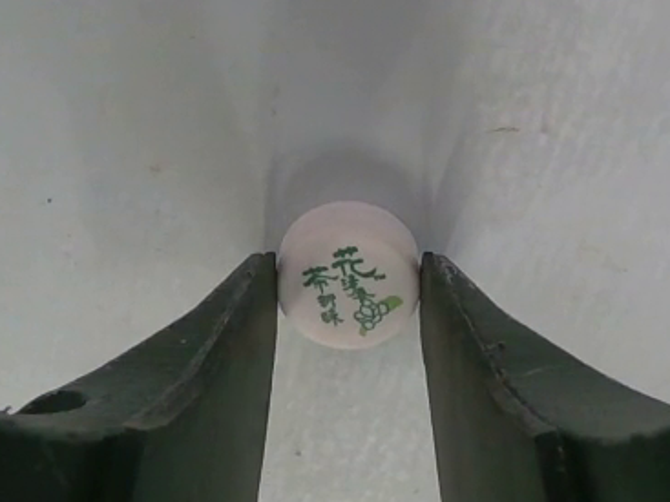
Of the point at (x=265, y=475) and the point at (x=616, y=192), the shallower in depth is the point at (x=616, y=192).
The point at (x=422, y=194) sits 149 millimeters from the camera.
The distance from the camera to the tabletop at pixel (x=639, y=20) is 130 millimeters.
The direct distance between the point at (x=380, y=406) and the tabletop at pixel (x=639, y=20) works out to 104 millimeters.
